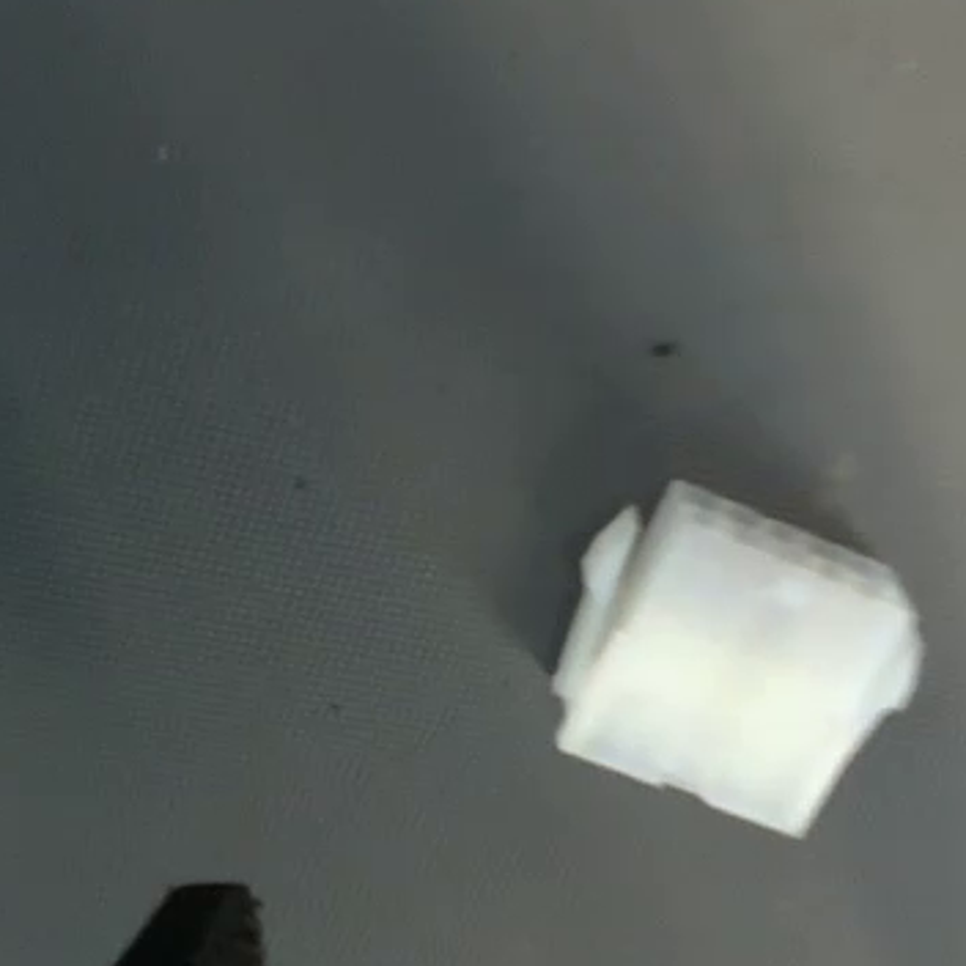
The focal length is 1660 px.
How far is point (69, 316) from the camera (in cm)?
14.6
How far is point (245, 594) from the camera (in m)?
0.158
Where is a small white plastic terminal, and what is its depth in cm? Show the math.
Position in the image: (739, 654)
Endpoints: (582, 600), (882, 716)
Apparent size = √((882 - 582)² + (716 - 600)²) = 322 px
Actual size ≈ 3.1 cm
Depth = focal length · actual size / apparent size = 1660 · 3.1 / 322 = 16.0 cm
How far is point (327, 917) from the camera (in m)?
0.175
